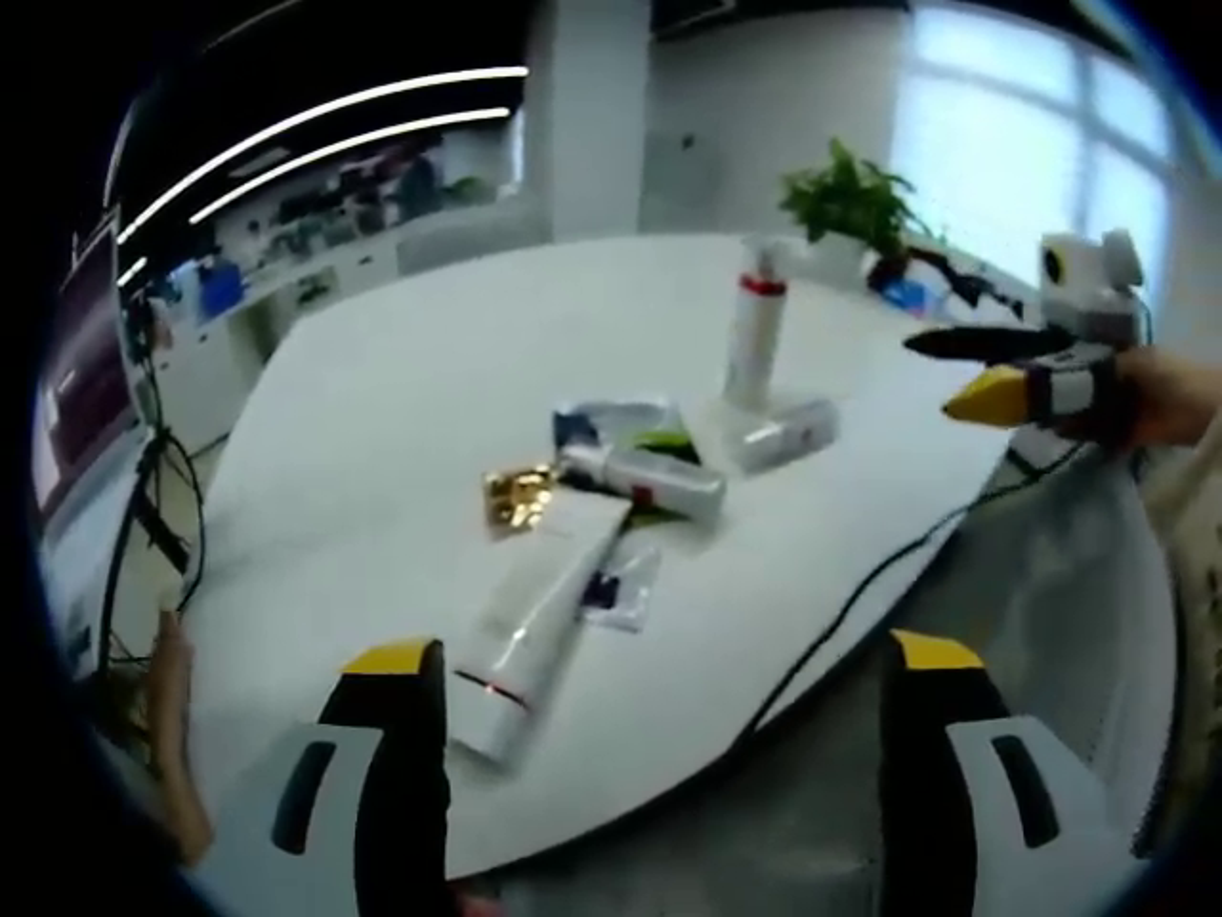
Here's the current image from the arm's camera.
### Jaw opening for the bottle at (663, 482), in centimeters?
3.8 cm

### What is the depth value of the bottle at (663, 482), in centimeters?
27.2 cm

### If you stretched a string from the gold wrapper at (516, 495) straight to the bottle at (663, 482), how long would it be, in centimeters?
11.4 cm

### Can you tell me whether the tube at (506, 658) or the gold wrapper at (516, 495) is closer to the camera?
The tube

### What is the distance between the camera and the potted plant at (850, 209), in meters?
0.704 m

